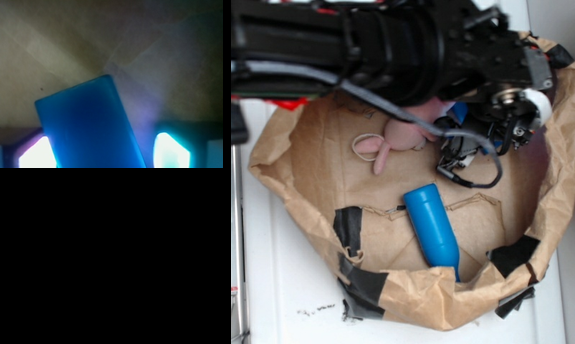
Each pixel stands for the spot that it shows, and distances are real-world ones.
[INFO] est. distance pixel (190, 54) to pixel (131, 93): 2.4 cm
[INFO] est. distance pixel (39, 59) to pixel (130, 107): 3.8 cm
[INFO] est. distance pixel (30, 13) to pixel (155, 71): 5.1 cm
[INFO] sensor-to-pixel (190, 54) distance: 5.1 cm
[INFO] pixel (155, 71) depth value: 5.1 cm
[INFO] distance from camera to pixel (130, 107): 5.1 cm
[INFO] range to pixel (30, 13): 5.0 cm
